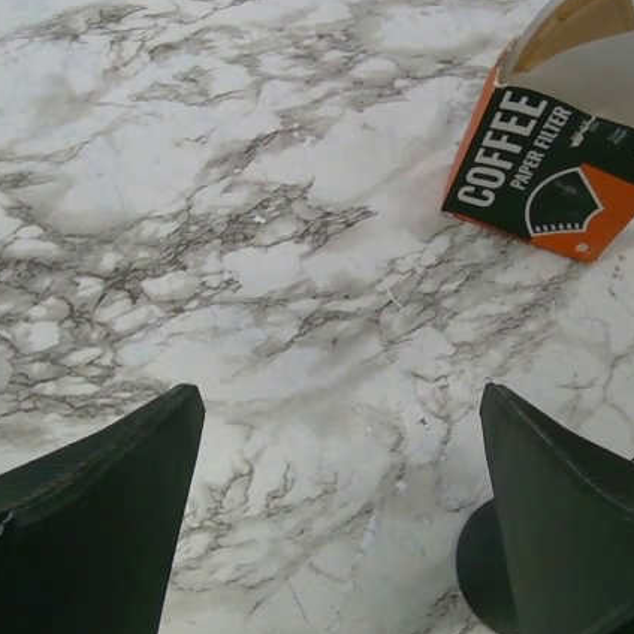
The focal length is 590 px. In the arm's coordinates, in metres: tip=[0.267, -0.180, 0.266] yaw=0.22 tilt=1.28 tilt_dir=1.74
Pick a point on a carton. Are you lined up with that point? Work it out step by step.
Carton: at (588, 115)
Going straight down, the gripper lands at: (299, 506)
Offset right in the picture ~ 0.161 m
Offset up in the picture ~ 0.217 m
Picture right, in the arm's axes = (cos(yaw), sin(yaw)) = (cos(0.22), sin(0.22)) = (0.976, 0.218)
Picture up, in the arm's axes = (-sin(yaw), cos(yaw)) = (-0.218, 0.976)
Move = offset right * picture right + offset up * picture up = 0.161 * (0.976, 0.218) + 0.217 * (-0.218, 0.976) = (0.110, 0.247) m
Target = tip + move = (0.267, -0.180) + (0.110, 0.247) = (0.377, 0.067) m
Length of the move = sqrt(0.110**2 + 0.247**2) = 0.270 m
Lined up (within 0.02 m)? 0.270 >= 0.02, so no
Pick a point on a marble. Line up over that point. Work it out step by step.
Marble: at (165, 168)
Going straight down, the gripper lands at: (299, 506)
Offset right in the picture ~ -0.115 m
Offset up in the picture ~ 0.250 m
Picture right, in the arm's axes = (cos(yaw), sin(yaw)) = (cos(0.22), sin(0.22)) = (0.976, 0.218)
Picture up, in the arm's axes = (-sin(yaw), cos(yaw)) = (-0.218, 0.976)
Move = offset right * picture right + offset up * picture up = -0.115 * (0.976, 0.218) + 0.250 * (-0.218, 0.976) = (-0.167, 0.219) m
Target = tip + move = (0.267, -0.180) + (-0.167, 0.219) = (0.100, 0.039) m
Length of the move = sqrt((-0.167)**2 + 0.219**2) = 0.275 m
Lined up already (within 0.02 m)? 0.275 >= 0.02, so no
